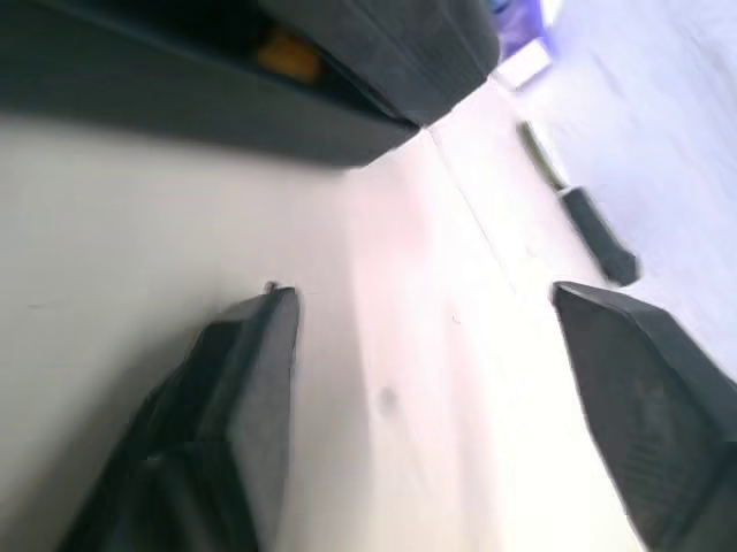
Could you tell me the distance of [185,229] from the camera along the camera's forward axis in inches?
3.41

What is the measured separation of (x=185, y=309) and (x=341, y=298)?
0.05 metres

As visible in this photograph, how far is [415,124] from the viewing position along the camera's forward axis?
0.14 m

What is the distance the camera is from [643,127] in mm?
528

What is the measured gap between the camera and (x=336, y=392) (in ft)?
0.34

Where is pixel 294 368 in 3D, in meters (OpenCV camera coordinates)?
(-0.016, 0.019, 0.094)

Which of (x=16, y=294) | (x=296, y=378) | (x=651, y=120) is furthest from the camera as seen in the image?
(x=651, y=120)

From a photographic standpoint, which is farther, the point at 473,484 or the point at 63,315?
the point at 473,484

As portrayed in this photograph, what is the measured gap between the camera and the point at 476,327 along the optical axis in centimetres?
17.7

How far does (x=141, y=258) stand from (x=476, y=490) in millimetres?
107

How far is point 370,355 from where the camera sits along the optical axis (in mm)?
118

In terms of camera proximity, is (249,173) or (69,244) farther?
(249,173)

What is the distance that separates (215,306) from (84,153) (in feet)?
0.11

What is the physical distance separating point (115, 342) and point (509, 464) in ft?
0.42

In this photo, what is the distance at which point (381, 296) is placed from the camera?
135 mm

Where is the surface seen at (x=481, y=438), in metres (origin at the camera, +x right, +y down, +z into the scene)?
(0.036, 0.052, 0.143)

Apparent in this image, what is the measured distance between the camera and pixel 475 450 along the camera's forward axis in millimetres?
137

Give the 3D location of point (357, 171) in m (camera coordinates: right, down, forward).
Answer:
(-0.004, -0.036, 0.158)

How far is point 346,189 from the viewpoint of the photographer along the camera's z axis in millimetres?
146

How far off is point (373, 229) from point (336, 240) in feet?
0.08

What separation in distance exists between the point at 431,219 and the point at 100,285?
14.1 centimetres

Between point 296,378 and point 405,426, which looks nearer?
point 296,378

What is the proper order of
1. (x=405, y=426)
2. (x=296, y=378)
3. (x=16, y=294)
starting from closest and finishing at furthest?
(x=16, y=294), (x=296, y=378), (x=405, y=426)
